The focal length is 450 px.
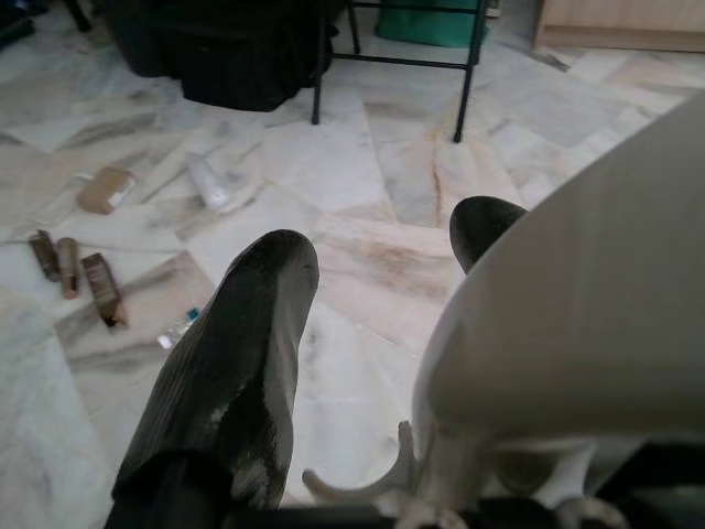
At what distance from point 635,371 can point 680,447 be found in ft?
0.034

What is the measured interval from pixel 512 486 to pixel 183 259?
1006 millimetres

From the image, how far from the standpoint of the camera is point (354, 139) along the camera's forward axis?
1.213 m

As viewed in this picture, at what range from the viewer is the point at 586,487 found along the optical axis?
62 mm

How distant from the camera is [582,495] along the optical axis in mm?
62

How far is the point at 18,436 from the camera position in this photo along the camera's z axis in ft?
2.571

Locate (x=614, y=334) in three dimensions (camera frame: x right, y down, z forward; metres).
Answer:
(0.036, 0.010, 0.060)

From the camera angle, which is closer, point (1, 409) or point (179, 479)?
point (179, 479)

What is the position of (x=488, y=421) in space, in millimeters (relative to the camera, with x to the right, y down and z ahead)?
(21, 25, 70)

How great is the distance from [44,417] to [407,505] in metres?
0.963

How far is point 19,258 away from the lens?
1025mm

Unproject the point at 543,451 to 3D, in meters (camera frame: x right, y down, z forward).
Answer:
(0.027, 0.028, 0.064)

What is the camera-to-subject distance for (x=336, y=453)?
0.719 meters

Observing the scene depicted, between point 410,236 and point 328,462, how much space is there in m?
0.498

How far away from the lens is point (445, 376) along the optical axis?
0.258 ft

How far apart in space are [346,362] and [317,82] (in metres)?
0.786

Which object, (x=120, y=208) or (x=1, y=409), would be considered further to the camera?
(x=120, y=208)

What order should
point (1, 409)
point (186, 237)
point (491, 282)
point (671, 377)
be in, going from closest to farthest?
point (671, 377), point (491, 282), point (1, 409), point (186, 237)

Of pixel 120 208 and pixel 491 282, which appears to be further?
pixel 120 208

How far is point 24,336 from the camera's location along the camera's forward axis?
90.2cm

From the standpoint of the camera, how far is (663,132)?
2.65 inches

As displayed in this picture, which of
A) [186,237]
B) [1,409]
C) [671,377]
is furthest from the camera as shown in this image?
[186,237]

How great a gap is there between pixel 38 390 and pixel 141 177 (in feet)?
1.870
